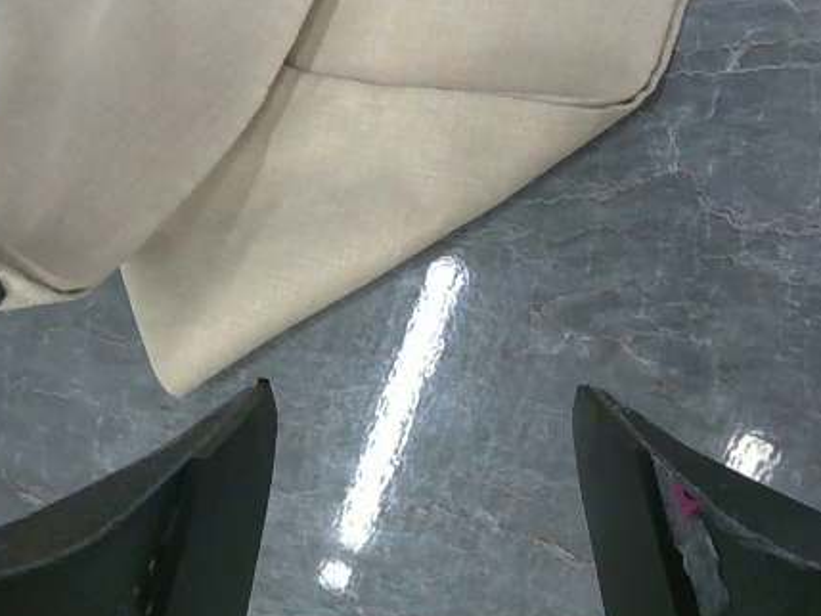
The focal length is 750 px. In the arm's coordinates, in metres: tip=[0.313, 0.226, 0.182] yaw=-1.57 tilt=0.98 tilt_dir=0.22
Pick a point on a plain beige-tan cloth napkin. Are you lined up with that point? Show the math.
Plain beige-tan cloth napkin: at (242, 108)
Going straight down, the gripper lands at: (555, 380)
Error right in the picture: about -0.141 m
Error up in the picture: about 0.127 m
Picture right, in the arm's axes = (cos(yaw), sin(yaw)) = (cos(-1.57), sin(-1.57)) = (0.001, -1.000)
Picture up, in the arm's axes = (-sin(yaw), cos(yaw)) = (1.000, 0.001)
Move = error right * picture right + error up * picture up = -0.141 * (0.001, -1.000) + 0.127 * (1.000, 0.001) = (0.127, 0.141) m
Target = tip + move = (0.313, 0.226) + (0.127, 0.141) = (0.440, 0.367) m
Length of the move = sqrt(0.127^2 + 0.141^2) = 0.190 m
Lined up (within 0.02 m)? 0.190 >= 0.02, so no
